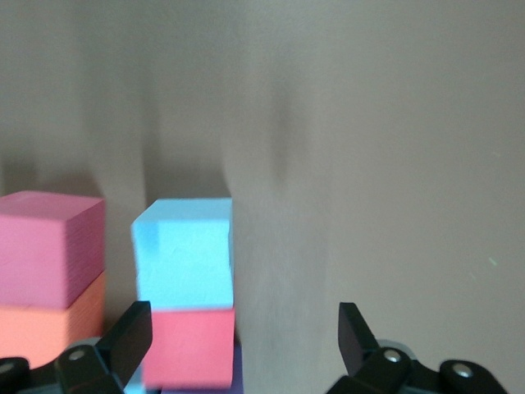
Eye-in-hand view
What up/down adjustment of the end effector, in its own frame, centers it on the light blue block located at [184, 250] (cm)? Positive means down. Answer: -3.0
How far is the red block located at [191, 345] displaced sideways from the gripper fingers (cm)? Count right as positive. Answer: -3.7
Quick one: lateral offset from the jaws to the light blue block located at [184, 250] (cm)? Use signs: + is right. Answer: -3.7
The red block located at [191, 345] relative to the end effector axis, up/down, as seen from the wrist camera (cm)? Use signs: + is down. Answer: 3.5
